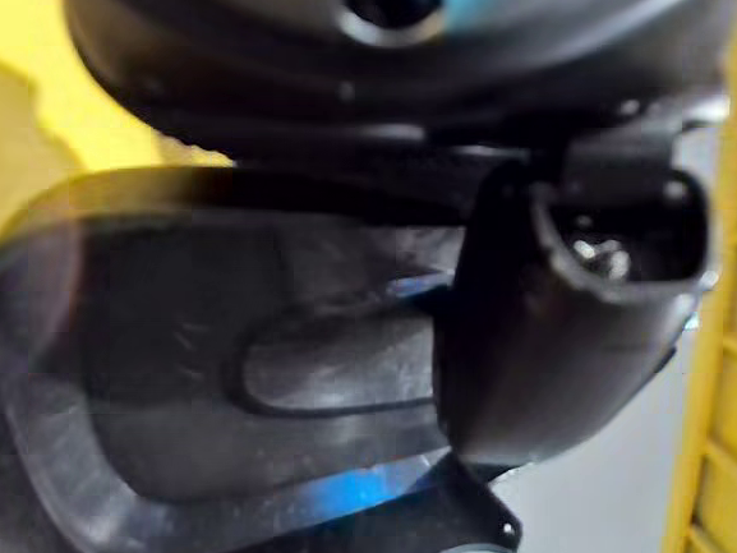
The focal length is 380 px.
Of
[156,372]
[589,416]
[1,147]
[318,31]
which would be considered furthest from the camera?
[1,147]

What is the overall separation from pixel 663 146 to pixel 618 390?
0.123 ft

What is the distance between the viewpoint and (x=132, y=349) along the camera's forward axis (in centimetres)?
8.5

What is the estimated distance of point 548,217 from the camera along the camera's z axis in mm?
55

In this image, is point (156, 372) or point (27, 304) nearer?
point (27, 304)

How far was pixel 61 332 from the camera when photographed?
0.078m

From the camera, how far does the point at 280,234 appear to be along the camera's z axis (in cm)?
7.9

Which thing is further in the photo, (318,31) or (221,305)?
(221,305)

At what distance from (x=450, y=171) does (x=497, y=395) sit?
0.041 m

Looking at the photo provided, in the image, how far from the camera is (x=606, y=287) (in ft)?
0.157

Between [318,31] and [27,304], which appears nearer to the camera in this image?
[318,31]

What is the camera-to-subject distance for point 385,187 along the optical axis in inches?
3.04

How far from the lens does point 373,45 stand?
0.044 meters

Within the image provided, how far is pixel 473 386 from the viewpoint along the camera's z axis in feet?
0.239

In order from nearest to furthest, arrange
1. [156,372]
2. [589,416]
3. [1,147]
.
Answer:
[589,416] < [156,372] < [1,147]

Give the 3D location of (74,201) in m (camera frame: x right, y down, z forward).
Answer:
(-0.051, -0.013, 0.068)

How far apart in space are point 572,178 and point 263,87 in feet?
0.142

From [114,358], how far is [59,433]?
2.4 centimetres

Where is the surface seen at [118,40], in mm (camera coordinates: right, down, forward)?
(-29, -27, 46)

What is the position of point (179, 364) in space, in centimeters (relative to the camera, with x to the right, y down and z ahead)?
(-4.5, 2.1, 9.2)

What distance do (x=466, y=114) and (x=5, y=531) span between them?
12.6 centimetres

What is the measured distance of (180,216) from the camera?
71 mm

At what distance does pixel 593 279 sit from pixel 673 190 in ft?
0.073
